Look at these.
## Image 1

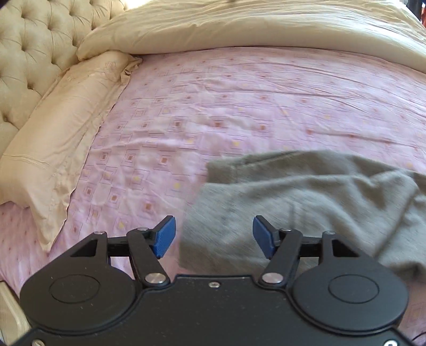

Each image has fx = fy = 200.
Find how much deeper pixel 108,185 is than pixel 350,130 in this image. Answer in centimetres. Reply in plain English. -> 5.3 centimetres, approximately.
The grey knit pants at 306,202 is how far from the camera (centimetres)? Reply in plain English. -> The grey knit pants at 306,202 sits about 21.7 centimetres away.
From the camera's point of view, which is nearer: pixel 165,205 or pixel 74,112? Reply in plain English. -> Pixel 165,205 is in front.
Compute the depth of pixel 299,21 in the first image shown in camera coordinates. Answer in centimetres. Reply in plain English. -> The depth is 43.7 centimetres.
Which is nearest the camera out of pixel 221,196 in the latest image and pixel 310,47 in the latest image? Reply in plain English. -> The closer one is pixel 221,196 in the latest image.
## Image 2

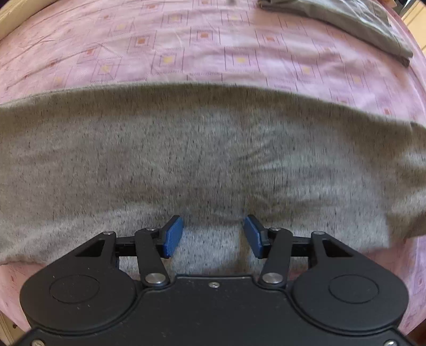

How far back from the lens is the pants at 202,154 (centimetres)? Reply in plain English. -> Depth: 16.8 centimetres.
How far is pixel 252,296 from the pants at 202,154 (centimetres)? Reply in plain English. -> 12.9 centimetres or so.
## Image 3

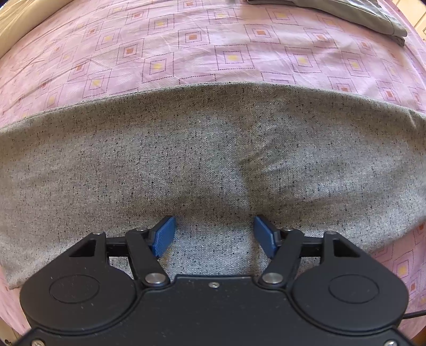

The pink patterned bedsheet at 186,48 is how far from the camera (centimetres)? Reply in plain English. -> 19.1 centimetres, roughly.
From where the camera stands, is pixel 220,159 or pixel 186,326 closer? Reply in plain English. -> Pixel 186,326 is closer to the camera.
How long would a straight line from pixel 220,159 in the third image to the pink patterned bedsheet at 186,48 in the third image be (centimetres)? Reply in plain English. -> Best guess: 14.0 centimetres.
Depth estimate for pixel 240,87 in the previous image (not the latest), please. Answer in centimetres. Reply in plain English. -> The camera is 17.6 centimetres from pixel 240,87 in the previous image (not the latest).
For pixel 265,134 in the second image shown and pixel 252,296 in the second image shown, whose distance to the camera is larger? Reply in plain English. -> It would be pixel 265,134 in the second image shown.
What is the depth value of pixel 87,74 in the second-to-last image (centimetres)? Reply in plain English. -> About 19.2 centimetres from the camera.
